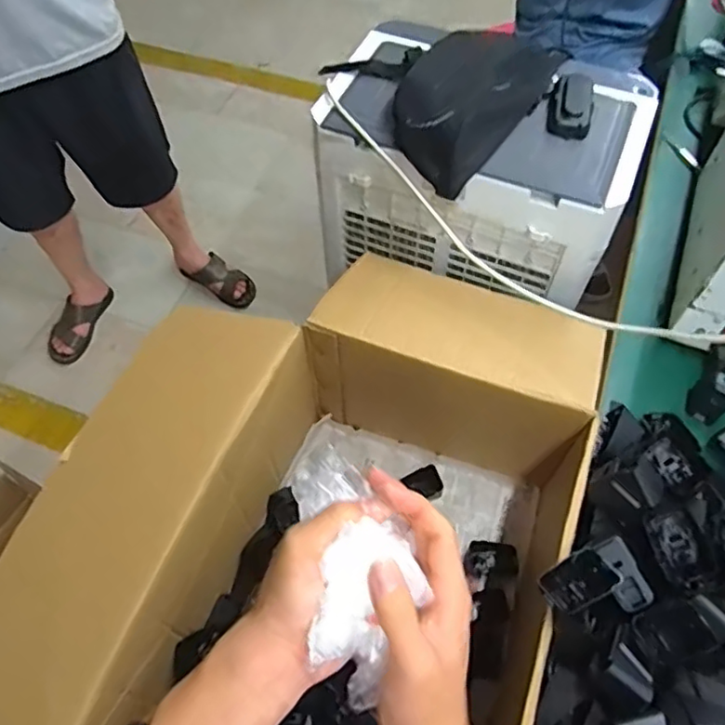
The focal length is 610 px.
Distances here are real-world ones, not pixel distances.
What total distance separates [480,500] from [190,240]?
4.302 feet

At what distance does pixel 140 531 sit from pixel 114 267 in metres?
1.534

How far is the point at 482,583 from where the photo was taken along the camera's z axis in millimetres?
881

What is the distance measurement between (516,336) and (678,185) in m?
0.449

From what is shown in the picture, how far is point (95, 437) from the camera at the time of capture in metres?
0.713

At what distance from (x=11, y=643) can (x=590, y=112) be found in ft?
2.983

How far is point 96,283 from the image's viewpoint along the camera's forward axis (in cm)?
186.4

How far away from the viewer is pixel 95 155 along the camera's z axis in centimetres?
130.7

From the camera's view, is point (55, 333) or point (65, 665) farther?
point (55, 333)

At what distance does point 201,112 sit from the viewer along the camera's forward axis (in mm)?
2474

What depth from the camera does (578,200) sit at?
77.4 cm

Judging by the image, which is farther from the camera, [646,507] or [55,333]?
[55,333]

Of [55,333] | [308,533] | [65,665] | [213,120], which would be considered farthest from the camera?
[213,120]

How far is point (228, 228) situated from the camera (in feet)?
7.064

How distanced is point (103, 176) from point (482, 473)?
3.448ft

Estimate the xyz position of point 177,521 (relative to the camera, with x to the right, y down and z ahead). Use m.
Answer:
(-0.190, 0.163, 0.627)

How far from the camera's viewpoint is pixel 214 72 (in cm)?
259.5

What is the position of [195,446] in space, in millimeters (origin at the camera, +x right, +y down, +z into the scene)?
(-187, 94, 684)

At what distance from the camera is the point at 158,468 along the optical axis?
671 mm

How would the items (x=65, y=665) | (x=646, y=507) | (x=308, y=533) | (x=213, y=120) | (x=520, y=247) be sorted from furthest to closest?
(x=213, y=120), (x=520, y=247), (x=646, y=507), (x=65, y=665), (x=308, y=533)

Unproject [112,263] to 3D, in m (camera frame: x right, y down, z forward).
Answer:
(-0.801, -0.318, 1.964)

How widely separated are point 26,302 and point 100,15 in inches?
40.75

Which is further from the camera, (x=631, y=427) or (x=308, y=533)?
(x=631, y=427)
